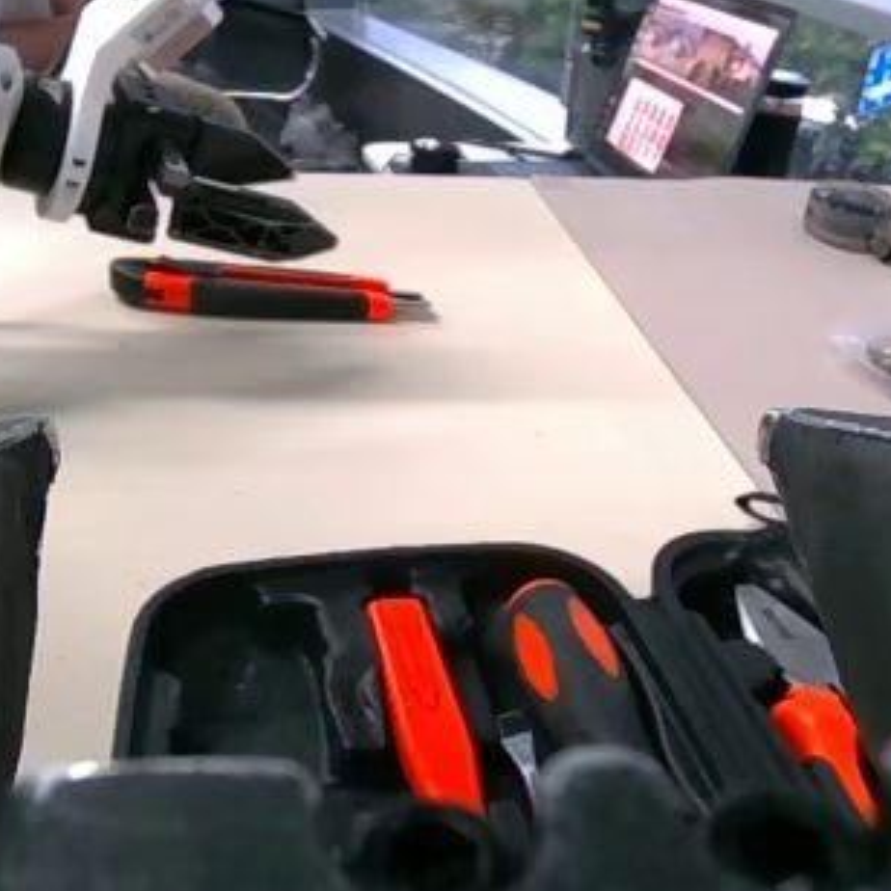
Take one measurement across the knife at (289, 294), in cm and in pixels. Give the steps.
Physical span ≈ 15.8 cm
Edge pixels: (110, 281), (427, 305)
Span in the image = √((427 - 110)² + (305 - 281)²) = 318 px
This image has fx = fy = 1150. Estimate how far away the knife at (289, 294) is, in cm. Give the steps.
Distance = focal length × physical span / span in the image = 1150 × 15.8 / 318 = 57.1 cm
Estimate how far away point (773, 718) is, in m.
0.292
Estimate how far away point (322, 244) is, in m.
0.519
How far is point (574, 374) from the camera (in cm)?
52.6
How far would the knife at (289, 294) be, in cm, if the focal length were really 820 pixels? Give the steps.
Distance = focal length × physical span / span in the image = 820 × 15.8 / 318 = 40.7 cm
